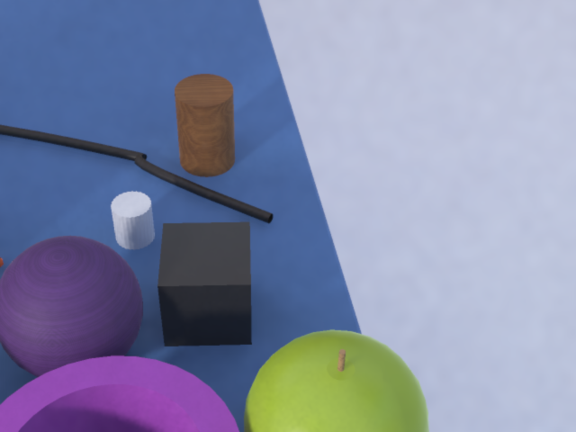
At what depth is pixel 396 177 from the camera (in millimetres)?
1955

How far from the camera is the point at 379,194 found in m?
1.911

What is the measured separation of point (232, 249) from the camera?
423 millimetres

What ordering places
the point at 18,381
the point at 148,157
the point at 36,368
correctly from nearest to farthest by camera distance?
1. the point at 36,368
2. the point at 18,381
3. the point at 148,157

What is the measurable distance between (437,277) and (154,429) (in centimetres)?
140.0

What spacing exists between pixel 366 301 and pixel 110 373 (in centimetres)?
134.0

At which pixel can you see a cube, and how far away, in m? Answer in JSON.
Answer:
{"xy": [205, 283], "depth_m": 0.406}

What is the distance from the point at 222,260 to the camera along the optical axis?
41.7 cm

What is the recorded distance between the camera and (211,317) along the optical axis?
0.420 m

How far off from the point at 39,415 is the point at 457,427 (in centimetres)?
121.8

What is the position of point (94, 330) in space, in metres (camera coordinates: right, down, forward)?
(-0.082, 0.049, 0.378)

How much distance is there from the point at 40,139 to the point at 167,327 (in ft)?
0.614

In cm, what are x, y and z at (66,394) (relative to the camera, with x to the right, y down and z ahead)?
(-8.8, 7.1, 35.2)

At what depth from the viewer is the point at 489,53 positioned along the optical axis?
7.708 feet

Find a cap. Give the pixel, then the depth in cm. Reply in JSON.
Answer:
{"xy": [132, 220], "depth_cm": 46.8}

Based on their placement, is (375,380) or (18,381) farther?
(18,381)

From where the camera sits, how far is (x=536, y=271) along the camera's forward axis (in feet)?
5.733

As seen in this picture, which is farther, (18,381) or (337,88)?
(337,88)

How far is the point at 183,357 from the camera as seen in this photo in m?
0.428
